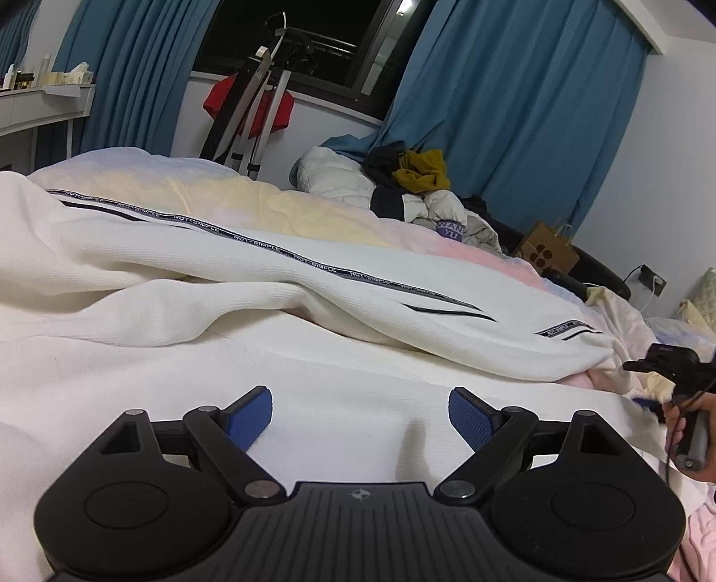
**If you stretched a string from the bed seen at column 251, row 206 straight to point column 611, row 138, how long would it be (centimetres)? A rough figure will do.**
242cm.

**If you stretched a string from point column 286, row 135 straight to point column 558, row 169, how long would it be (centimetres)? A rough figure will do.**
159cm.

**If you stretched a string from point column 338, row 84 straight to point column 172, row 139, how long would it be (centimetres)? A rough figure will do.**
90cm.

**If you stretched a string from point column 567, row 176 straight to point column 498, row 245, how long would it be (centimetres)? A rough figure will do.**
99cm.

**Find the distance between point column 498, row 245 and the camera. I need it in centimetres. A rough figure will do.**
136cm.

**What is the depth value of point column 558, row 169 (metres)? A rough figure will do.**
1.70m.

